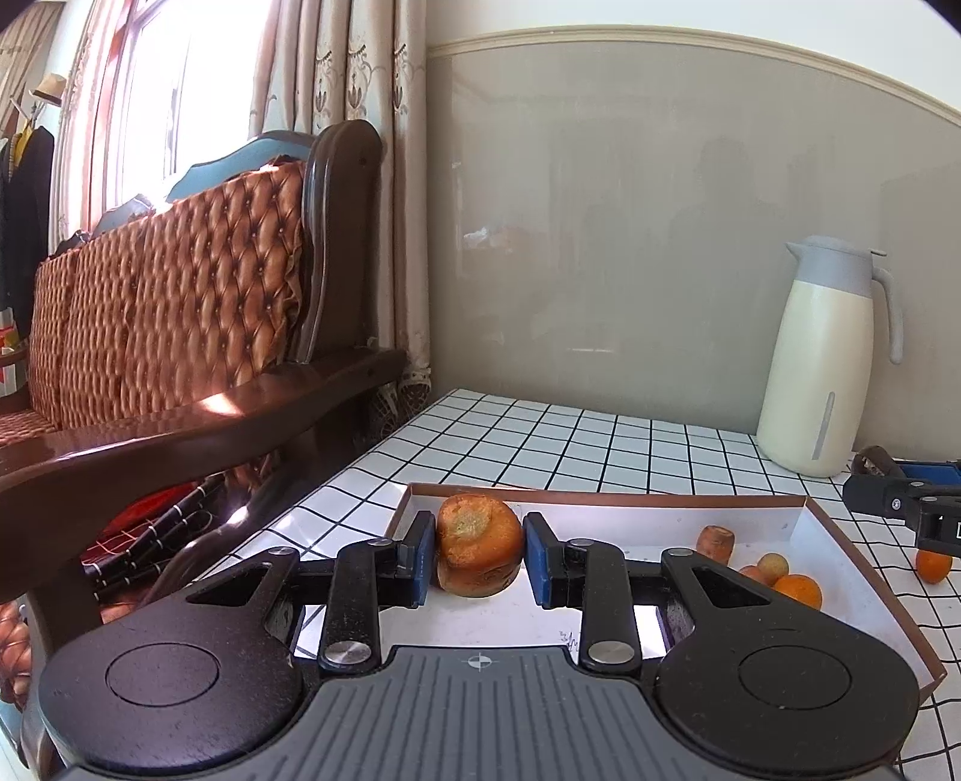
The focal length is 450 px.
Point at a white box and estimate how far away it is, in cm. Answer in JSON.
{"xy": [808, 522], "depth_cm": 28.4}
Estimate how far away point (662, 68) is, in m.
0.430
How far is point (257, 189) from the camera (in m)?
0.518
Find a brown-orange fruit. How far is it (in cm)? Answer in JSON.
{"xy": [479, 553], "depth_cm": 13.1}
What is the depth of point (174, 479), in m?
0.292
